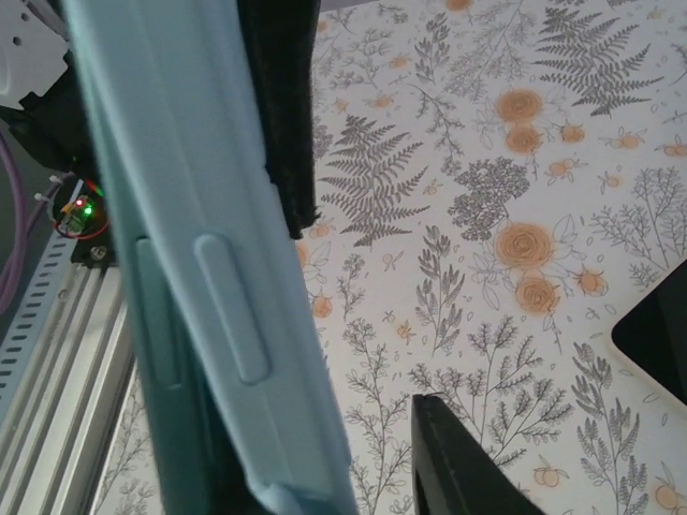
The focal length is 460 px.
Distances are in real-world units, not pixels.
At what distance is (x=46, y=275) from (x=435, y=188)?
15.10 inches

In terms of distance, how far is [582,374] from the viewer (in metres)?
0.29

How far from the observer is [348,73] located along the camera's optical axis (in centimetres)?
48.7

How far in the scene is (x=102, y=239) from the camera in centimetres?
45.2

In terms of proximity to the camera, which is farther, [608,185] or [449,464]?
[608,185]

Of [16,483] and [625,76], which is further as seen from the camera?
[625,76]

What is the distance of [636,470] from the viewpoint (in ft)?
0.84

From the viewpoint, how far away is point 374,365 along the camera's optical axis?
33.0cm

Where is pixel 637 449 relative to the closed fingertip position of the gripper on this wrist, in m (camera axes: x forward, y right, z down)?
(0.165, 0.166, 0.078)

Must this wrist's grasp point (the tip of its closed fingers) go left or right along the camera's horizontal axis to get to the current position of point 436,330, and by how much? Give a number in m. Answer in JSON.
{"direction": "right", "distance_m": 0.060}

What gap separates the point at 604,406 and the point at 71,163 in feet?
1.54

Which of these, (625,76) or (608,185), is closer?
(608,185)

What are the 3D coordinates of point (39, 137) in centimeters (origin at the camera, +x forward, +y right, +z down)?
(39.5, -25.3, -10.0)

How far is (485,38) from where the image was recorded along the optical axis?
0.46 m

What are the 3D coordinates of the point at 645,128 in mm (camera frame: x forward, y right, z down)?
(358, 244, -104)

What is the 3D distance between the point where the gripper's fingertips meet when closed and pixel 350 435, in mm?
233

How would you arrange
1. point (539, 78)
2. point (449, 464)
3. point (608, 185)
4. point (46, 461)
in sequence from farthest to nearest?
point (539, 78)
point (46, 461)
point (608, 185)
point (449, 464)

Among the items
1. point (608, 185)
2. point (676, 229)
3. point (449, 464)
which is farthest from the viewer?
point (608, 185)

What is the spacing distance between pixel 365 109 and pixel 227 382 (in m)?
0.43

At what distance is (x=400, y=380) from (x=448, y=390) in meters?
0.03

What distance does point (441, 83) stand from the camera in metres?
0.44

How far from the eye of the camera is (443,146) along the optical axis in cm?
40.6

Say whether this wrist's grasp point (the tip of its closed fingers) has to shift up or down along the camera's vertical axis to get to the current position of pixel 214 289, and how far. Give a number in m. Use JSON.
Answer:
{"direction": "up", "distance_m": 0.031}

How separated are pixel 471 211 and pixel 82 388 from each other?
35.2 centimetres

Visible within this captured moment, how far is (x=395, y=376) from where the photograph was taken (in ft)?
1.05

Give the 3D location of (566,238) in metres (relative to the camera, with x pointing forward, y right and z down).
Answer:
(0.333, 0.165, -0.014)

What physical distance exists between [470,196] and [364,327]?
0.453 ft
